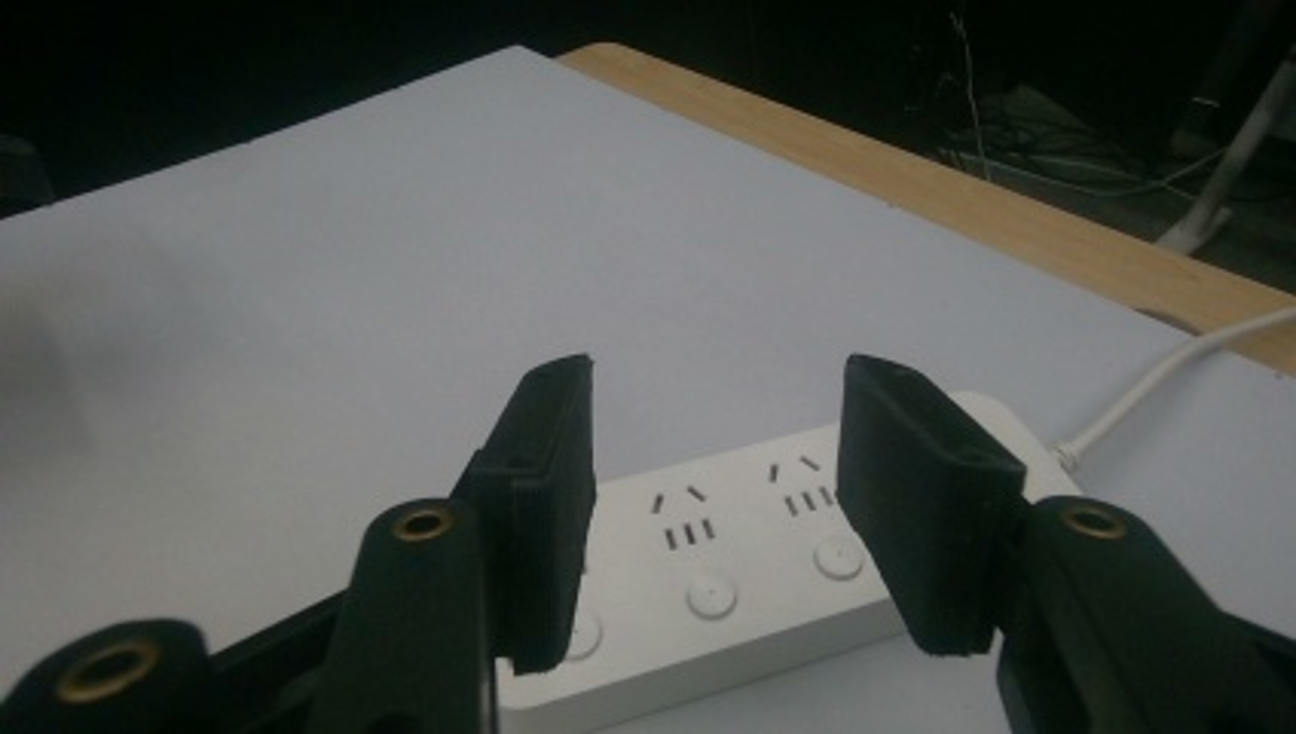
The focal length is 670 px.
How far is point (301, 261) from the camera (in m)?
0.389
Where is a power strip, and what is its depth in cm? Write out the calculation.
Pixel: (732, 588)
Endpoints: (640, 476), (708, 692)
Apparent size = √((708 − 640)² + (692 − 476)²) = 226 px
Actual size ≈ 7.1 cm
Depth = focal length × actual size / apparent size = 670 × 7.1 / 226 = 21.0 cm
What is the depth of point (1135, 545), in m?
0.064
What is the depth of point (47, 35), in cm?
50.9
